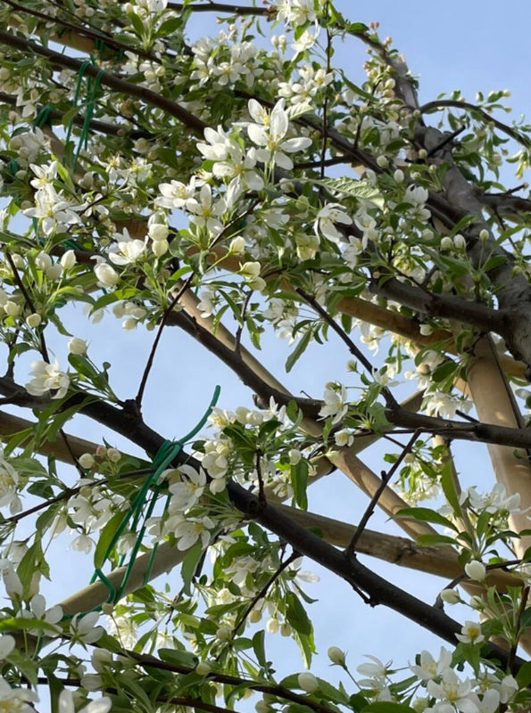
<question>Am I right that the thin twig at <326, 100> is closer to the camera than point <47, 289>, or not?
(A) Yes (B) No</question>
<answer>B</answer>
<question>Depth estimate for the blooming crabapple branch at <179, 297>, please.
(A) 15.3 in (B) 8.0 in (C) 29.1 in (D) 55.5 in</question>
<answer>C</answer>
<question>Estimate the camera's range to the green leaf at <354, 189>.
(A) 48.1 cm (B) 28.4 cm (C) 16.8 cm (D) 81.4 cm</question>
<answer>D</answer>
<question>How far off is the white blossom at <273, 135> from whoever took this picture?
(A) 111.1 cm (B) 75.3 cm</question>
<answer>B</answer>
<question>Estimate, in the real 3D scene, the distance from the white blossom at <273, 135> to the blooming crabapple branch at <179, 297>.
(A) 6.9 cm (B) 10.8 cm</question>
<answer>B</answer>
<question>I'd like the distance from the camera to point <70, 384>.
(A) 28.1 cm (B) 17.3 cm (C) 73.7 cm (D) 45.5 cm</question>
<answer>C</answer>
